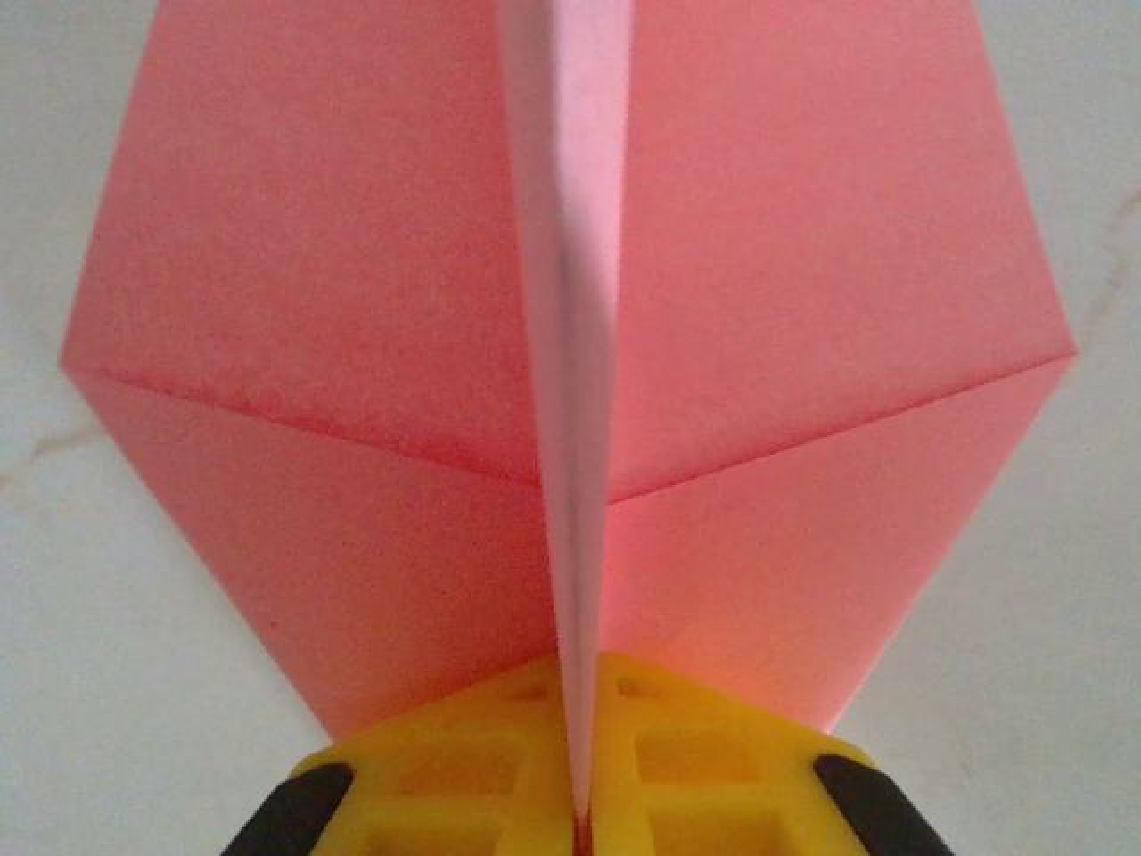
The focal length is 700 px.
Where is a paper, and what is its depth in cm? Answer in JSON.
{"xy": [512, 330], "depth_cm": 9.1}
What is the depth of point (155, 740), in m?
0.11
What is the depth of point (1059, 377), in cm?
11.8
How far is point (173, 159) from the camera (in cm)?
9.4
